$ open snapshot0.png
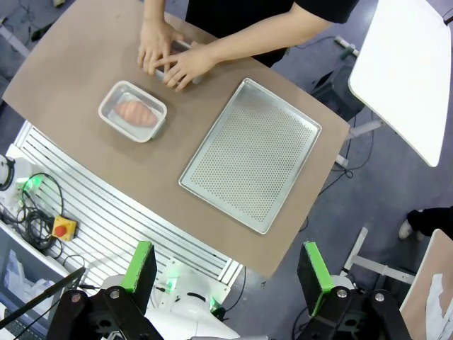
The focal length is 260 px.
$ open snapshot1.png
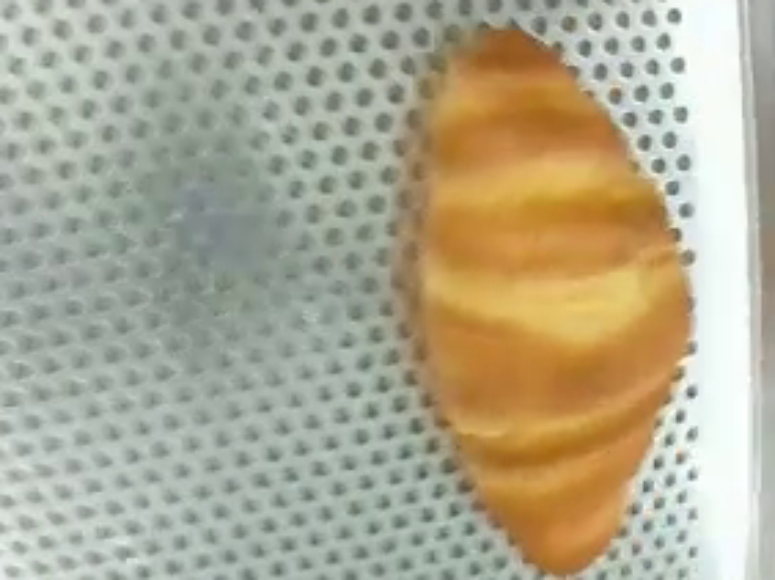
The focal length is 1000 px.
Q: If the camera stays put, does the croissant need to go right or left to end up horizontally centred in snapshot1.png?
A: Left
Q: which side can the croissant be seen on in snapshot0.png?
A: Left
